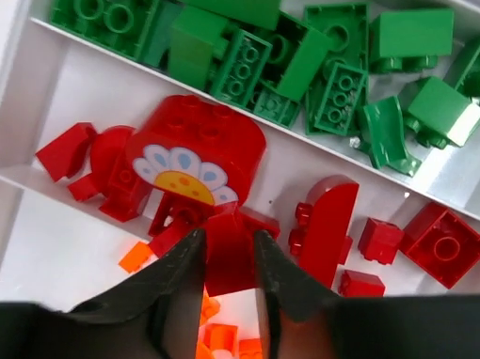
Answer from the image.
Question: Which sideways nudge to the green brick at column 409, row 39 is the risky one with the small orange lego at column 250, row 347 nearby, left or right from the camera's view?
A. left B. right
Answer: A

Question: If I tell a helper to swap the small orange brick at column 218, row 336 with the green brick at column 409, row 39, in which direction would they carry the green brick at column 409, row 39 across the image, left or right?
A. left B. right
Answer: A

